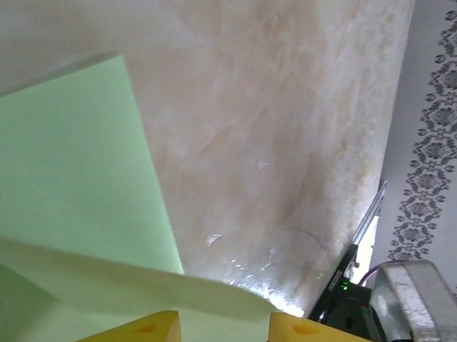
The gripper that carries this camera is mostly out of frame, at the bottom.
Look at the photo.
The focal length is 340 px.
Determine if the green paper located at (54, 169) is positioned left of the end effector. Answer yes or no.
yes
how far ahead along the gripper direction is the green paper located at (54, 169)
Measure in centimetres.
Projected onto the approach axis, the distance from the fingertips to the green paper located at (54, 169) comes to 1.1 centimetres.
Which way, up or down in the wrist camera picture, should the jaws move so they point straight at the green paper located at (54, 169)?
For the jaws to point directly at the green paper located at (54, 169), the camera frame direction is up.
